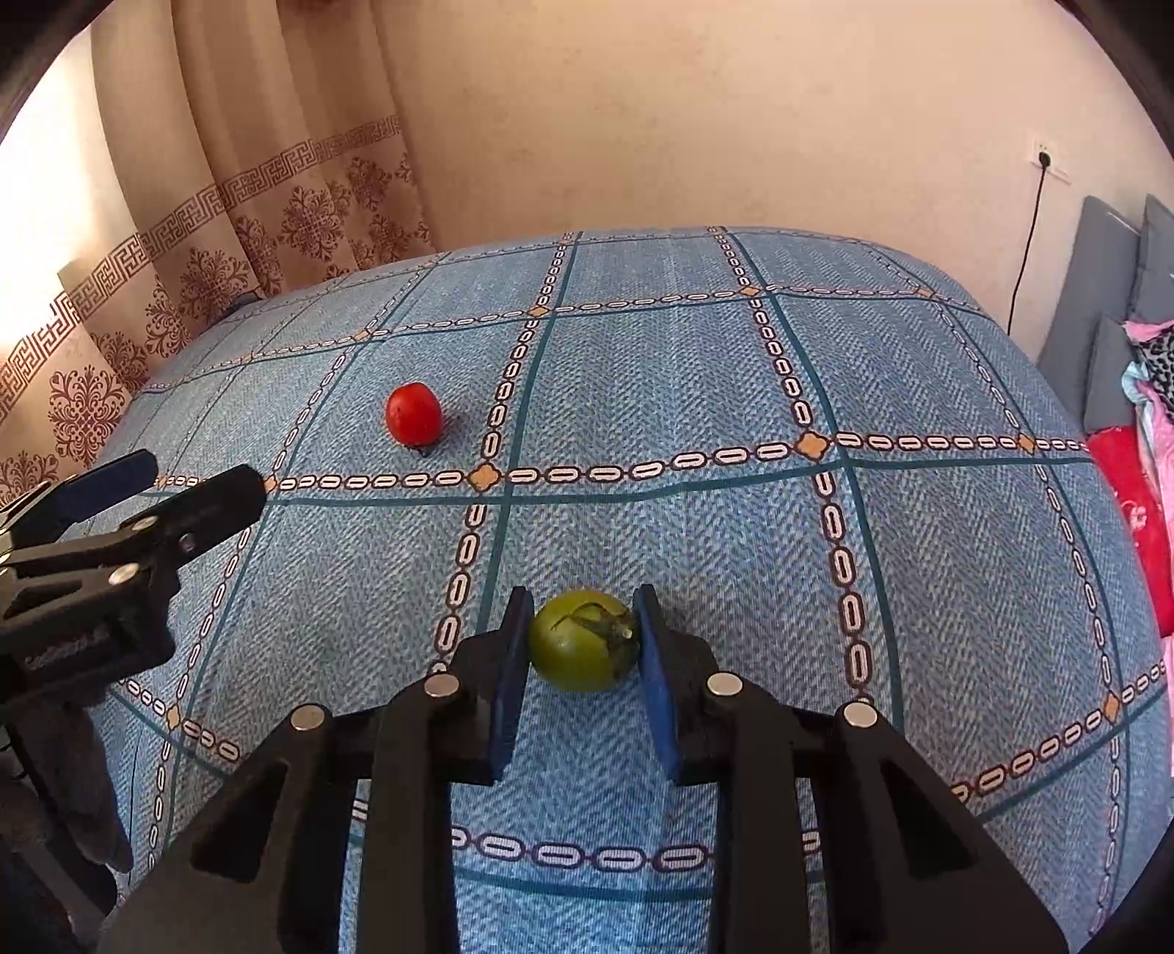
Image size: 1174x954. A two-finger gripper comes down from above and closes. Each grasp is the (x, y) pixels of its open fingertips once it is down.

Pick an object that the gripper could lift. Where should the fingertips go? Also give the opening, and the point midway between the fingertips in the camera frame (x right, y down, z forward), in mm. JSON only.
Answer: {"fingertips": [[369, 443], [488, 415]], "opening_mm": 61, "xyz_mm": [-69, -24, 191]}

